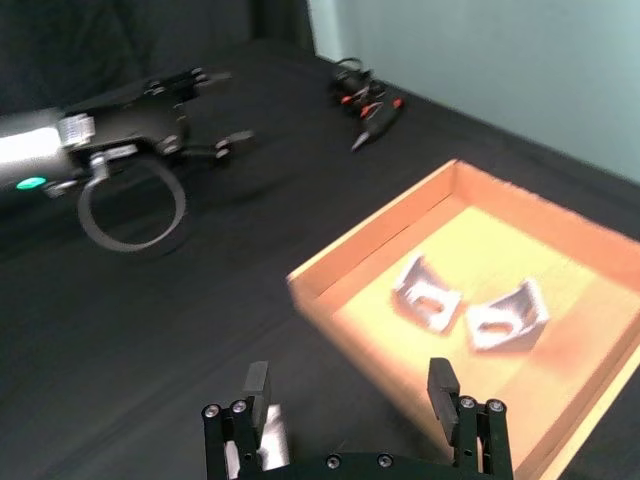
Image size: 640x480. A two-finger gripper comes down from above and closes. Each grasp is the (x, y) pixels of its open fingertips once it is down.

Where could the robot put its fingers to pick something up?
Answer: [[499, 281], [526, 371]]

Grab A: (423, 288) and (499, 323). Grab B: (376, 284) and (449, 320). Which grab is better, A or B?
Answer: B

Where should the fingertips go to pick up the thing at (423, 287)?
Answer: [[390, 281], [444, 311]]

